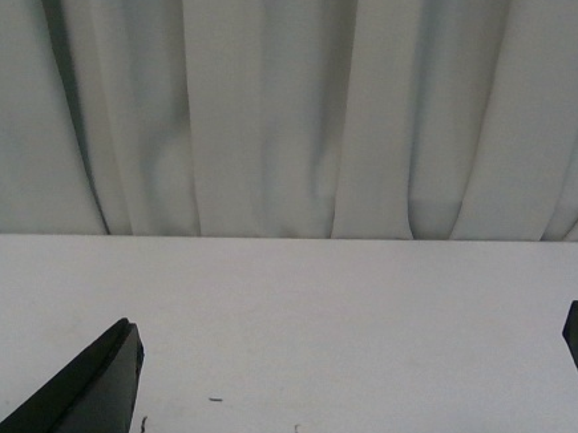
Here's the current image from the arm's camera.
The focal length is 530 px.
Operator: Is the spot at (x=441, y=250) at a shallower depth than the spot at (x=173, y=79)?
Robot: No.
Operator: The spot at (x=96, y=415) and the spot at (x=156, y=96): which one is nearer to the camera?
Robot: Looks like the spot at (x=96, y=415).
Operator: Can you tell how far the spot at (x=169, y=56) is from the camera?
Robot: Estimated at 468 millimetres.
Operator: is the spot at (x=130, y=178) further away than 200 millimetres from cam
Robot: Yes.
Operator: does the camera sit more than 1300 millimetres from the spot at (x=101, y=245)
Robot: No.
